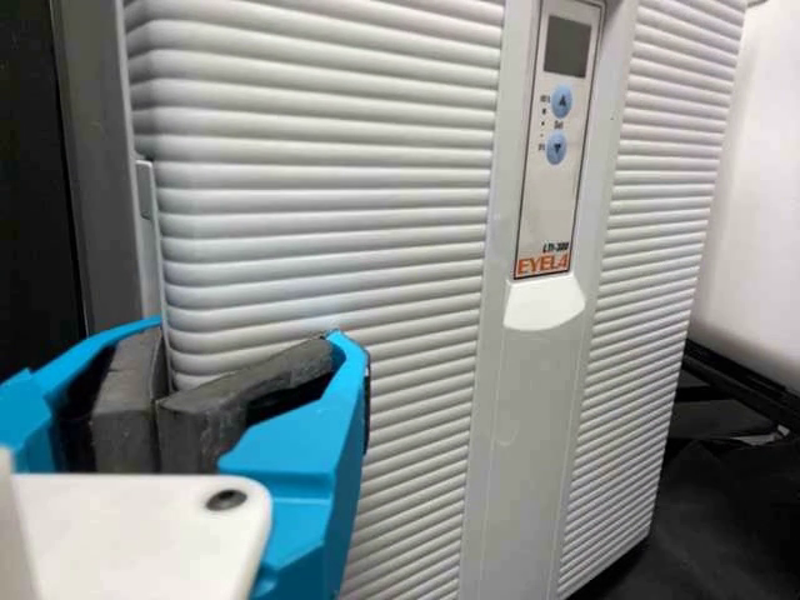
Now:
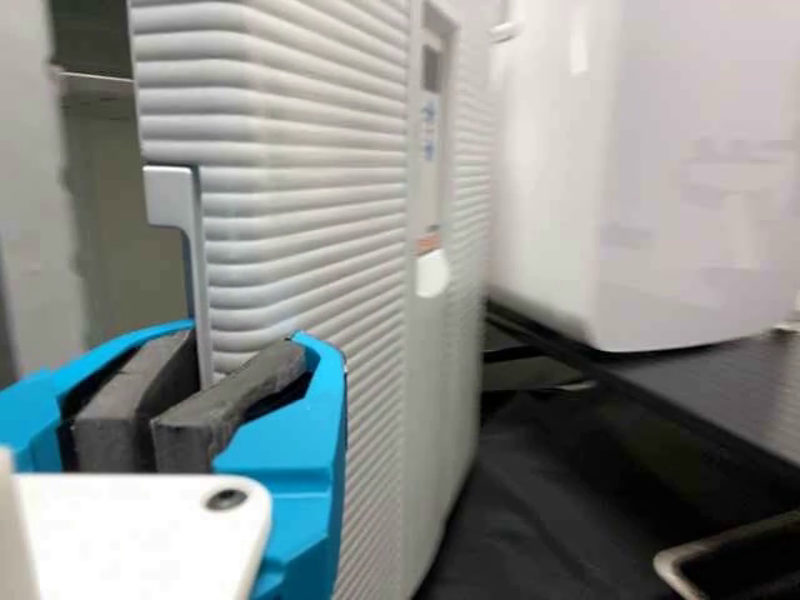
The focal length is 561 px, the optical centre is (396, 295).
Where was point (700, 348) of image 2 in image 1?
out of view
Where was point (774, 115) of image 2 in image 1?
out of view
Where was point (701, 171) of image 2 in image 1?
out of view
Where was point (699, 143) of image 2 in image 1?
out of view
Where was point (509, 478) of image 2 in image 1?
[694, 564]
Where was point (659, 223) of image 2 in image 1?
out of view
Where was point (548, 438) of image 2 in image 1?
[736, 513]
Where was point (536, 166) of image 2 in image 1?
[792, 174]
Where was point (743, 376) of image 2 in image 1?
out of view
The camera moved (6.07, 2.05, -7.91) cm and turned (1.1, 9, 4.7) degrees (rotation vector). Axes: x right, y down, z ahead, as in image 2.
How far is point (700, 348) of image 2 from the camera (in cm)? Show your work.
In image 1: out of view, so can't triangulate
Depth ~ 44.5 cm
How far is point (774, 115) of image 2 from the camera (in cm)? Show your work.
In image 1: out of view, so can't triangulate
Depth ~ 40.7 cm
